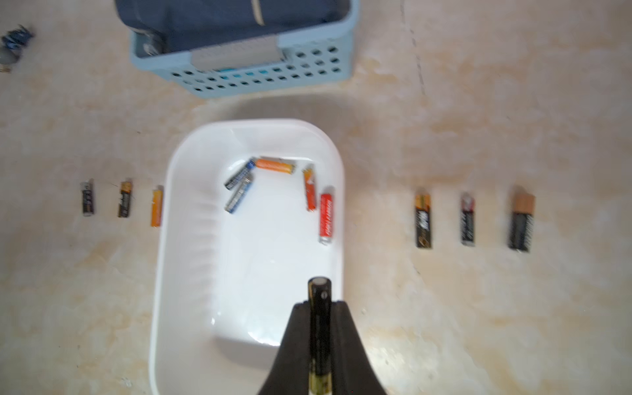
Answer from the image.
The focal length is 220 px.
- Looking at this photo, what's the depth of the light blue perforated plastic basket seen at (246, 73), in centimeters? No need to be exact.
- 23 centimeters
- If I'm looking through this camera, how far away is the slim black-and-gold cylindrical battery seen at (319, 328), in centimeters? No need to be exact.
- 8 centimeters
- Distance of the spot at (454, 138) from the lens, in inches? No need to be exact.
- 9 inches
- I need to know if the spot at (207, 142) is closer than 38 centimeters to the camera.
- Yes
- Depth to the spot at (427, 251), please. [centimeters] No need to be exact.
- 22 centimeters
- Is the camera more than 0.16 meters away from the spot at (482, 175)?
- Yes
